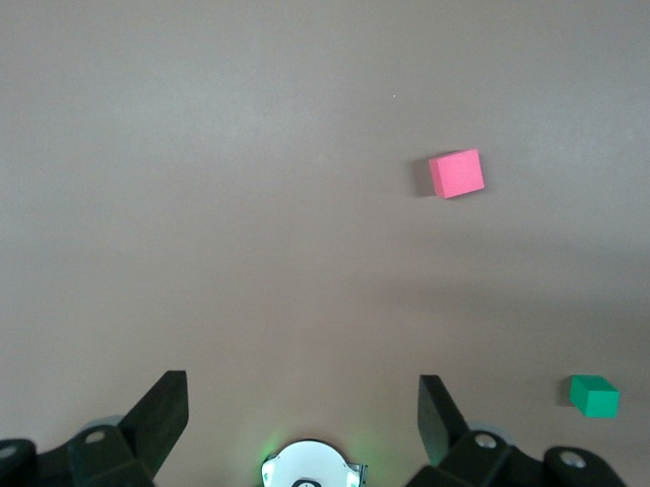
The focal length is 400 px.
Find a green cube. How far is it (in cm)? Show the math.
Location: (594, 396)
Edges: (594, 375), (594, 417)
Apparent size = 417 - 375 = 42 px
Actual size ≈ 6.9 cm
Depth = focal length * actual size / apparent size = 400 * 6.9 / 42 = 65.7 cm
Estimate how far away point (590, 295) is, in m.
0.660
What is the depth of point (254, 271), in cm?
68.5
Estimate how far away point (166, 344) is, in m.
0.724
